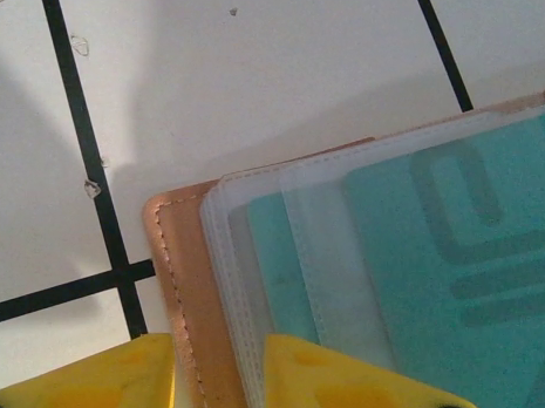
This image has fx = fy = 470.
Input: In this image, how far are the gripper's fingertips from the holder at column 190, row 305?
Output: That's about 0.5 in.
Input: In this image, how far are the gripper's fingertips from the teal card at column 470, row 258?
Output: That's about 2.8 in.
